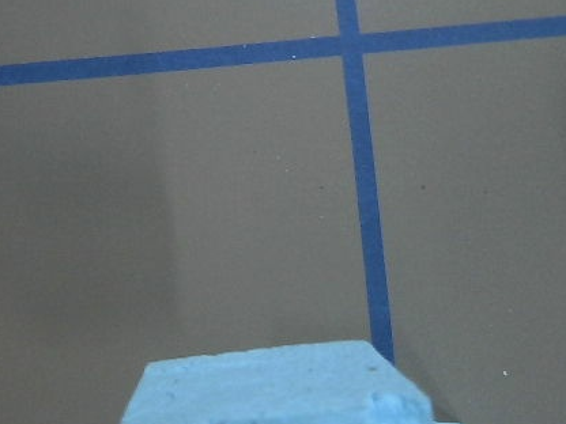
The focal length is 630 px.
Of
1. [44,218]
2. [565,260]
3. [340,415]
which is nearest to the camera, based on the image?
[340,415]

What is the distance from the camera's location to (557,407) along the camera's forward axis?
30.6 centimetres

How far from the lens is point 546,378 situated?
305mm

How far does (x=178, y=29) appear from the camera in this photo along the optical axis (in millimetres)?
292

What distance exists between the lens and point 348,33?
30.0cm

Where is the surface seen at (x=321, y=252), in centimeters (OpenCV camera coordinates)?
(1.8, 1.9, 29.7)

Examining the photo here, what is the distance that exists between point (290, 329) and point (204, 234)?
59 millimetres

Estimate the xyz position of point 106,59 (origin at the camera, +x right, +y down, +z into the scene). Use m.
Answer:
(-0.082, -0.072, 0.287)

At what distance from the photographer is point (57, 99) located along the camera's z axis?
0.29 meters

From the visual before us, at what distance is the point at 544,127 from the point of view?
12.13 inches

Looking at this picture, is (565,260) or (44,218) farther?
(565,260)

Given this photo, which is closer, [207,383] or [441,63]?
[207,383]

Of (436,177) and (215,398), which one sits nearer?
(215,398)

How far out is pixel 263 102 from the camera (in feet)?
0.97

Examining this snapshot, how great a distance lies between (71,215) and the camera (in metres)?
0.29

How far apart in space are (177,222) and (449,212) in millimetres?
127

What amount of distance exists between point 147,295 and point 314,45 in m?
0.14

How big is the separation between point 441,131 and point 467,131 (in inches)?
0.48

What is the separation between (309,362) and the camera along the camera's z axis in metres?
0.15

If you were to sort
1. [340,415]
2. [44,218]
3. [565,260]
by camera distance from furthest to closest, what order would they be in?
[565,260] > [44,218] > [340,415]

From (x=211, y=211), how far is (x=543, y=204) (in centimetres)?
15.6

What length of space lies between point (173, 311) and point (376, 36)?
161 millimetres

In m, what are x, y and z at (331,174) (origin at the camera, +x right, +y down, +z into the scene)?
(0.022, -0.018, 0.298)
